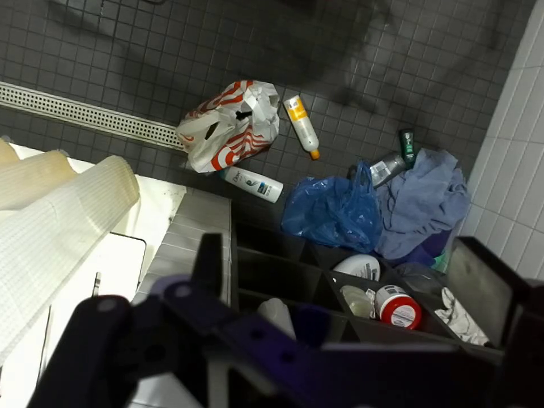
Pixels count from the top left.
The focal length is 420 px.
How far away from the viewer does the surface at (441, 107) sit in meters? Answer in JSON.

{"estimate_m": 1.44}

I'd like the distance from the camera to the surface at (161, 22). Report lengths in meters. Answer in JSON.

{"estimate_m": 1.30}

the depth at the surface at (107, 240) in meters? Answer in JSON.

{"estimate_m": 0.93}

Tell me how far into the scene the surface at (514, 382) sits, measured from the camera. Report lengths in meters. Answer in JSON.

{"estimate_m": 0.08}

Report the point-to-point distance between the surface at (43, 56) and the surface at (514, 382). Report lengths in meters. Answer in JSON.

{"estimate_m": 1.52}

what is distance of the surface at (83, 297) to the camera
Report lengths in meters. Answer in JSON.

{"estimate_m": 0.95}

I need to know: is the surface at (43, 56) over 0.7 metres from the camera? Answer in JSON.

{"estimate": true}

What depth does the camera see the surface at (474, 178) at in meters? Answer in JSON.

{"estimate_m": 1.45}

